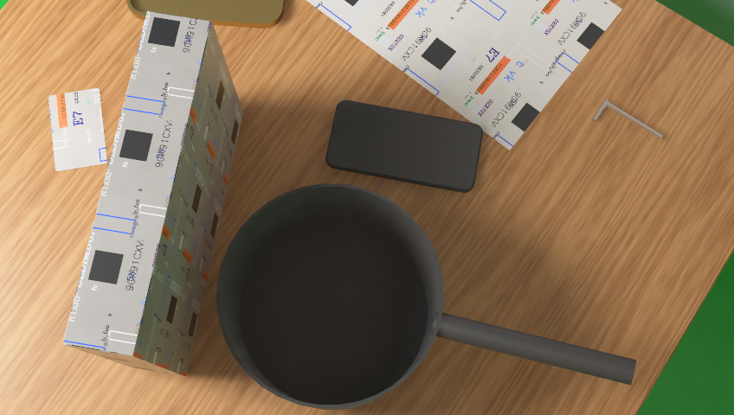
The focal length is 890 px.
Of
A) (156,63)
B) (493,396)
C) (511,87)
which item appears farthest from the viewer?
(511,87)

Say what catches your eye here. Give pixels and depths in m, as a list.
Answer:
- pot (353, 302): 0.894 m
- box (159, 201): 0.703 m
- hex key (625, 116): 0.948 m
- card (77, 130): 0.941 m

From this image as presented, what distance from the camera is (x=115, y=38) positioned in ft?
3.180

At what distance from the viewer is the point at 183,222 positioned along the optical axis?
0.762 metres

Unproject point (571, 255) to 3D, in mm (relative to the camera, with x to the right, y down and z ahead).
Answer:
(209, 49, 913)

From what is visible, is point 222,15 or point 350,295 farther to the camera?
point 222,15

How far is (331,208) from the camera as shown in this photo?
878 millimetres

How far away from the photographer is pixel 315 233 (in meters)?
0.912

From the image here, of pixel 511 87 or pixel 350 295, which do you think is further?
pixel 511 87

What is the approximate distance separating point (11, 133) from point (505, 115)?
522 mm

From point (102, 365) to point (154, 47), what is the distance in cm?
33.2

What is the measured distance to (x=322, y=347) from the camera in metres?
0.882

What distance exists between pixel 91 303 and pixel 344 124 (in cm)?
35.5

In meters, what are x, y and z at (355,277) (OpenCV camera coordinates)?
(-0.012, 0.071, 0.900)

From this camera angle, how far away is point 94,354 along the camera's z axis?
737 millimetres

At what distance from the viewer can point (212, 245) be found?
35.45 inches

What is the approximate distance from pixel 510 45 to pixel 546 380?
14.17 inches

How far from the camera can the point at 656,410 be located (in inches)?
59.25
